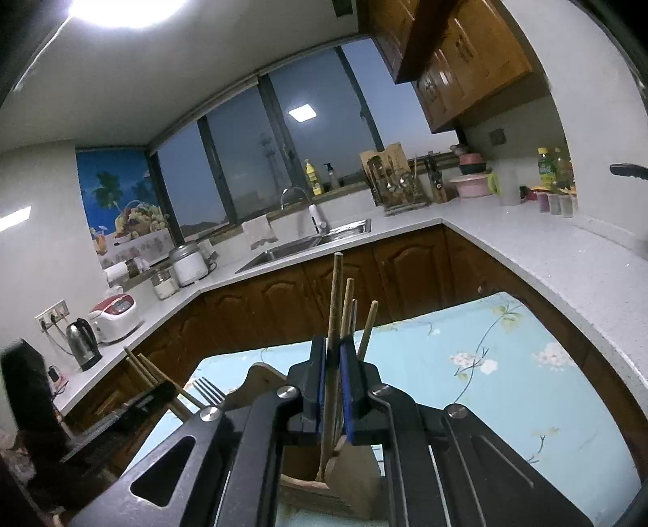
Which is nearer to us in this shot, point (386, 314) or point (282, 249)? It's point (386, 314).
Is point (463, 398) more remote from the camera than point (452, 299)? No
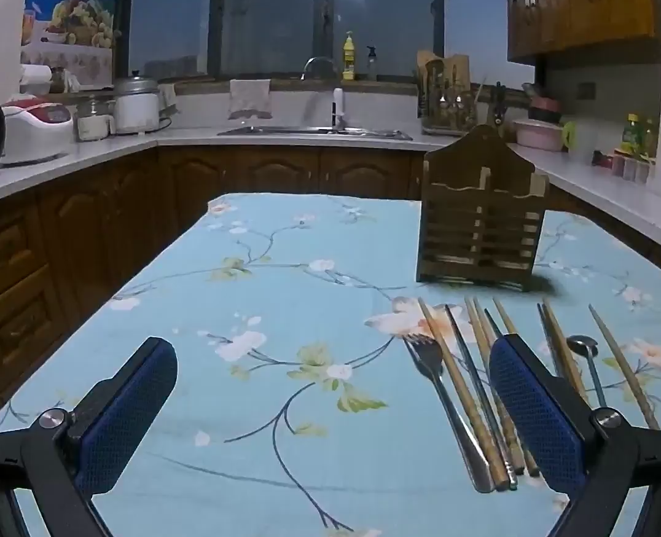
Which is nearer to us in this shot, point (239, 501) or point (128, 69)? It's point (239, 501).
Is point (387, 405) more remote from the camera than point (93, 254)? No
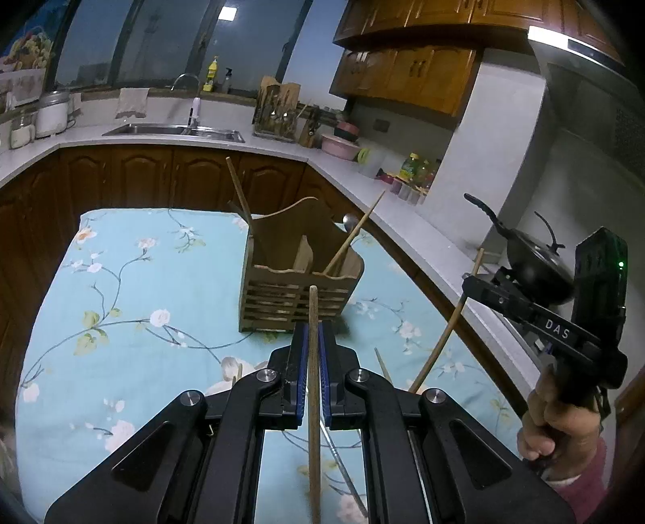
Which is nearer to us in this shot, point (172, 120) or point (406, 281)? It's point (406, 281).
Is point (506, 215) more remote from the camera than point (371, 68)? No
